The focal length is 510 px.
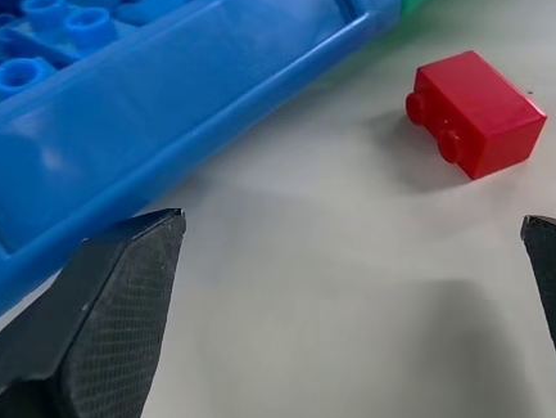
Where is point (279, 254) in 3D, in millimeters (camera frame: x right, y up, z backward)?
(0, -11, -123)

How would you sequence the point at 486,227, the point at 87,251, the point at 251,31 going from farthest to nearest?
1. the point at 486,227
2. the point at 251,31
3. the point at 87,251

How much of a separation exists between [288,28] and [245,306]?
0.199ft

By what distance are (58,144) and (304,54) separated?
5.0 centimetres

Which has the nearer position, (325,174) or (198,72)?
(198,72)

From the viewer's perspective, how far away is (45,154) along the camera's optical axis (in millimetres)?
85

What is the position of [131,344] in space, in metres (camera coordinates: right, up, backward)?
(-0.021, -0.019, -0.074)

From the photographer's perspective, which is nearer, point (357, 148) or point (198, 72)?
point (198, 72)

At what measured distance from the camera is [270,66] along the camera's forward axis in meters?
0.100

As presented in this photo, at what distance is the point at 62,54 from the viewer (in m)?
0.131

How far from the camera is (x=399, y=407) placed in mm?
98

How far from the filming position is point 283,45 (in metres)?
0.102

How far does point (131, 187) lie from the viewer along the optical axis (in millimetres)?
90

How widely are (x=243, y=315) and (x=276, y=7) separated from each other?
6.6cm

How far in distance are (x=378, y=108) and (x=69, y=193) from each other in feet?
0.316

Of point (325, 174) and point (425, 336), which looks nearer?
point (425, 336)

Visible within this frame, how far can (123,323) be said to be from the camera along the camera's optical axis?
72 millimetres

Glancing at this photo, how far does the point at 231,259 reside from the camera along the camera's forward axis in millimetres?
123

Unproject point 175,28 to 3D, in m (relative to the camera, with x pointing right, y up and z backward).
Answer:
(-0.019, 0.033, -0.094)

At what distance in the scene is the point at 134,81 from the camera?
0.091 meters

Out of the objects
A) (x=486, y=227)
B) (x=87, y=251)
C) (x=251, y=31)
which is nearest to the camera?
(x=87, y=251)

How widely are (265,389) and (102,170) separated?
5.3 centimetres

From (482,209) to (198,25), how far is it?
0.081 m
